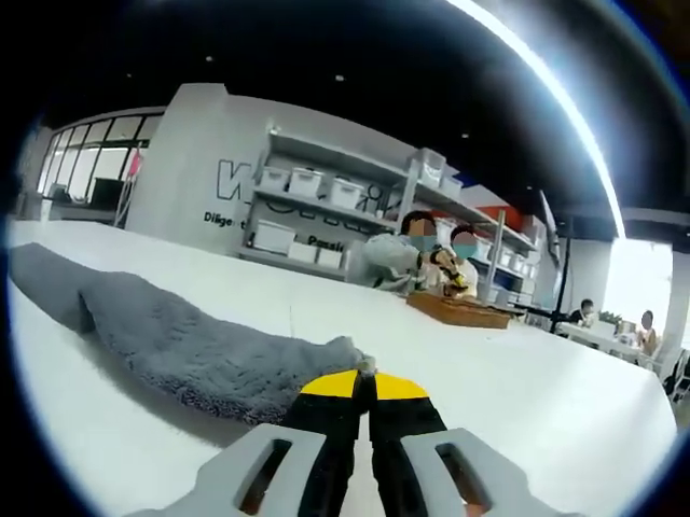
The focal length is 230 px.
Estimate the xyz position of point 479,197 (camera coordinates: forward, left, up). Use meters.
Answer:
(3.343, -2.054, 1.223)

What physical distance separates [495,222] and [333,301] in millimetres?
2956

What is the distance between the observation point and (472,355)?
1.192 ft

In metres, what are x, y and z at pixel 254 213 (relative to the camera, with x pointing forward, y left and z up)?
(2.320, 1.150, 0.627)

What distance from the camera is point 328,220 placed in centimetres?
259.7

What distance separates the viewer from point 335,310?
1.592ft

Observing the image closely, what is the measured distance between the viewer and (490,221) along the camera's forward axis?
8.789 feet

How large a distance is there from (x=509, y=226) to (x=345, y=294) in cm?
424.9

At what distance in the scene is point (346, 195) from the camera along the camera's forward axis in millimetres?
1999

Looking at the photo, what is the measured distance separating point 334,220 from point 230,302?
93.20 inches

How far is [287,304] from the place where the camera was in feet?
1.402

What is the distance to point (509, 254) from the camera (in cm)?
282.6

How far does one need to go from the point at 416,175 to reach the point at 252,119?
2078mm

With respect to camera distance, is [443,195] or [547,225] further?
[443,195]

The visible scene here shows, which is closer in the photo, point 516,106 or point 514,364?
point 514,364

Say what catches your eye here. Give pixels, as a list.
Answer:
- grey towel (183, 345)

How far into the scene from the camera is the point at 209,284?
0.387 meters

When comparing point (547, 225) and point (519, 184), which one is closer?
point (547, 225)
